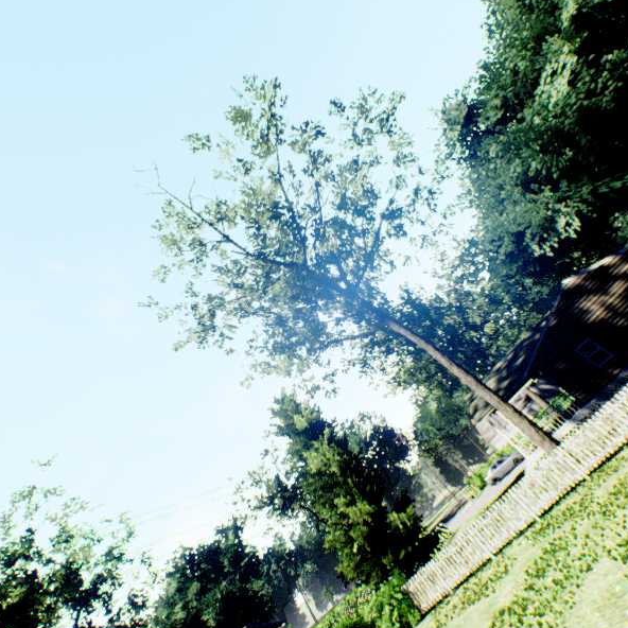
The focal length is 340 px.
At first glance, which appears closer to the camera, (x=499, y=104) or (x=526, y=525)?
(x=526, y=525)

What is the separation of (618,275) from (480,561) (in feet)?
60.7

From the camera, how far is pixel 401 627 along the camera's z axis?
15.2 meters

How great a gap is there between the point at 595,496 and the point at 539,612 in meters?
5.17

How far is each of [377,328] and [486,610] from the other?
12433mm

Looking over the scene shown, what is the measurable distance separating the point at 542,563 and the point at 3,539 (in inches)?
1258

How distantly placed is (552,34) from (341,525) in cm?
3857

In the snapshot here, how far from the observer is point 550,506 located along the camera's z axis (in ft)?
45.1

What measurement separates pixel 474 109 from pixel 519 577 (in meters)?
34.9

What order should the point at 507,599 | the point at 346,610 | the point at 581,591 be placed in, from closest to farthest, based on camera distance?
the point at 581,591 → the point at 507,599 → the point at 346,610

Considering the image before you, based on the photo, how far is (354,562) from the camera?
21613 mm

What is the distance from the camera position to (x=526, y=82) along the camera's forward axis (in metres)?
29.4

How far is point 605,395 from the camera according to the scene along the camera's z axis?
19.9m

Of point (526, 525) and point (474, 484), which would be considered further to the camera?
point (474, 484)

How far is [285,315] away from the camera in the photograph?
22377 mm

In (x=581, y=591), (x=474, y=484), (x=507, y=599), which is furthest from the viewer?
(x=474, y=484)

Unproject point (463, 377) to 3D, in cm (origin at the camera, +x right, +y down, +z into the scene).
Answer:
(753, 319, 1697)

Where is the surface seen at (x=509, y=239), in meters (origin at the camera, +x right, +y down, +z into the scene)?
(16.95, -6.45, 29.15)

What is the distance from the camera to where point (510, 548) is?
43.4ft

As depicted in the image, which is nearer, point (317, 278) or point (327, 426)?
point (317, 278)

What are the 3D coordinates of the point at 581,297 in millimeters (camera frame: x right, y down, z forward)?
(17080, -1035, 21357)

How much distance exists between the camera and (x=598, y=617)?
5.91 metres

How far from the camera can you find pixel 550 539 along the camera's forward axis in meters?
10.8
